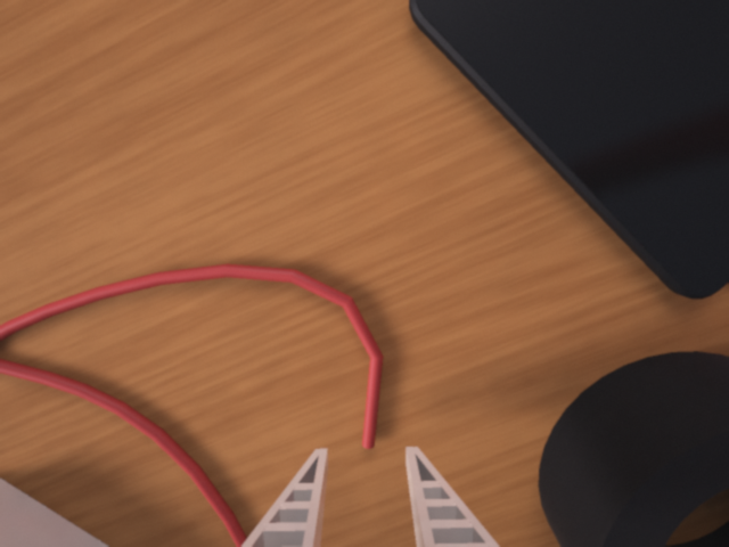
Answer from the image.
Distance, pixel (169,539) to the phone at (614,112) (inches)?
About 10.2 in.
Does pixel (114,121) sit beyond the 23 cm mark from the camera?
No.
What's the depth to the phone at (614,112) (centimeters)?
About 14.2 cm.
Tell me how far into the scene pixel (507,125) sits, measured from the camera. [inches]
About 5.9 in.
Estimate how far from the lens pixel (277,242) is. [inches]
About 6.4 in.
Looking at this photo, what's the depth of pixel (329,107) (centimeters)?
About 15.1 cm.
